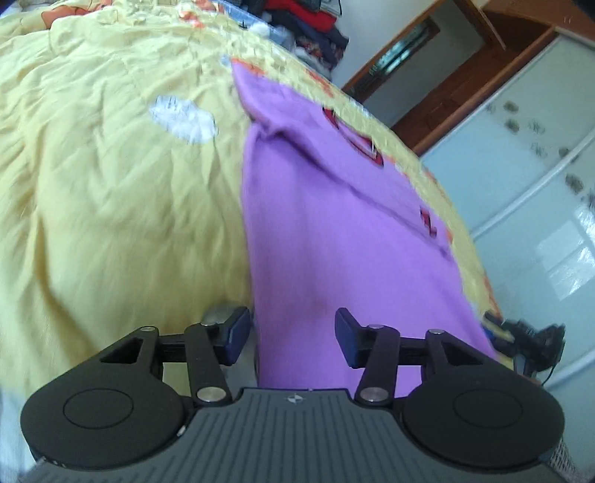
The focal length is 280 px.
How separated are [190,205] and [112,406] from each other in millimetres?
146

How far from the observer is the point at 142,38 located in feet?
0.777

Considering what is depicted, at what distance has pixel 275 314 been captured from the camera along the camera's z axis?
0.563 feet

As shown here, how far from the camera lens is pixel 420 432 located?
4.5 cm

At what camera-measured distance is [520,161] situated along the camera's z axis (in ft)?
3.329

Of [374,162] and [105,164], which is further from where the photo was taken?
[374,162]

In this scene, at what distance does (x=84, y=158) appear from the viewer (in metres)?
0.131

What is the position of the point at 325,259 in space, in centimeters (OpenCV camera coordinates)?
(2.5, 0.7, 22.6)

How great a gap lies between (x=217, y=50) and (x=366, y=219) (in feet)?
1.165

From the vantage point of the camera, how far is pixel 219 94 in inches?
10.90

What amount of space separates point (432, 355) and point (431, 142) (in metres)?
1.946

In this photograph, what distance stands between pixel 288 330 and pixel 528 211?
1305 millimetres

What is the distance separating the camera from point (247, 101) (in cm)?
28.6

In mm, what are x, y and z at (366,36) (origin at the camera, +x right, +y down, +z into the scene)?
(641, -1930, 1904)

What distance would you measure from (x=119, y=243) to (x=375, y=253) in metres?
0.233

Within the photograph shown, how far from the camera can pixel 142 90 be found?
0.199 meters

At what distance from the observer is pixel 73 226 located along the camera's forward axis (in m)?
0.110

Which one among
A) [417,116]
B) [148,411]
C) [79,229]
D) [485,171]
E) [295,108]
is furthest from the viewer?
[417,116]

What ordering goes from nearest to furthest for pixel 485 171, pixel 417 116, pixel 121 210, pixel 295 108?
pixel 121 210 < pixel 295 108 < pixel 485 171 < pixel 417 116

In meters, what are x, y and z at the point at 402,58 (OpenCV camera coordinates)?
(1.585, -2.834, 3.146)

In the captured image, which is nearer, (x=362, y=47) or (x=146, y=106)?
(x=146, y=106)

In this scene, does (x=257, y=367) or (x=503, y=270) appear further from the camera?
(x=503, y=270)

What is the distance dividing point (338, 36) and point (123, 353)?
2.490 metres
